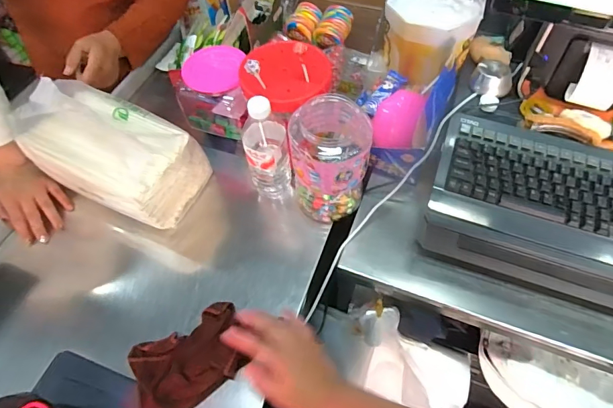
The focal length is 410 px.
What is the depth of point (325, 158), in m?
0.607
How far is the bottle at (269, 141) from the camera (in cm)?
67.5
